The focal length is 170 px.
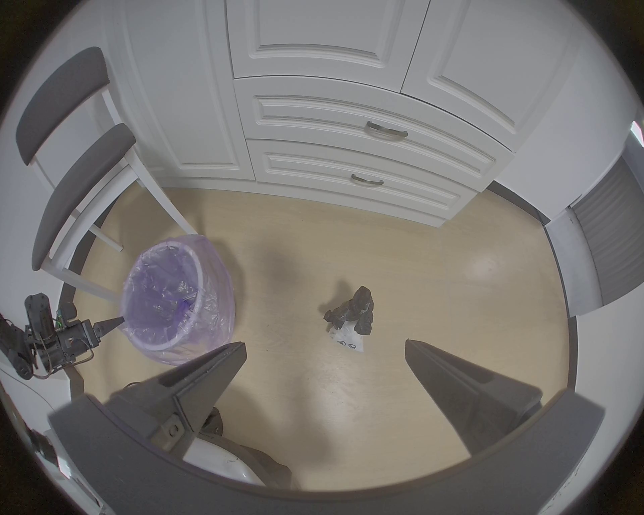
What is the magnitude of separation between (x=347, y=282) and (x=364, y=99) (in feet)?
1.679

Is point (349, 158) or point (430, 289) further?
point (430, 289)

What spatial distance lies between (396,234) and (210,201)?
79.8cm

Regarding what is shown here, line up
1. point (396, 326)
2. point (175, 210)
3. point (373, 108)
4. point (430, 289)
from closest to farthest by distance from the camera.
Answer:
point (373, 108), point (175, 210), point (396, 326), point (430, 289)

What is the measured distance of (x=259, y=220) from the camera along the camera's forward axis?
24.90 inches

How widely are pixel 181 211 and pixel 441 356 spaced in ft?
2.992

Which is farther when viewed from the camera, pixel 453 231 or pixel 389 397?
pixel 453 231

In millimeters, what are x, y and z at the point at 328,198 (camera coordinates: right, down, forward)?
(27, -232, 662)

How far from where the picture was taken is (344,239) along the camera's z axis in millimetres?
628

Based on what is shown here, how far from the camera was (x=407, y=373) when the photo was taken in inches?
17.73

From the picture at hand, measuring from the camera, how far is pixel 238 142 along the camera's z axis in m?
0.456

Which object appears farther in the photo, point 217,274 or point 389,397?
point 389,397

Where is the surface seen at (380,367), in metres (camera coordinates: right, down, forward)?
(0.177, 0.329, 0.457)

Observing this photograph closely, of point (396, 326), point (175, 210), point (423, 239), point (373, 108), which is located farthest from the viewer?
point (423, 239)

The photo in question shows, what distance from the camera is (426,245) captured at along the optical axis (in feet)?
2.143

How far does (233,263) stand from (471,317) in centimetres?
91.8

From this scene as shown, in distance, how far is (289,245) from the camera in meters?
0.599

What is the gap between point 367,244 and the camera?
627mm

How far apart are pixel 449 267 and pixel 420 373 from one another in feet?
2.382

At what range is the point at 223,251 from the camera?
0.568 m

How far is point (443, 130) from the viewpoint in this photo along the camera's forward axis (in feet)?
1.067

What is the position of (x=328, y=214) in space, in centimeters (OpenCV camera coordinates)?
(2.7, -17.1, 66.9)

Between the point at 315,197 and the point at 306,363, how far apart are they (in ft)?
1.912
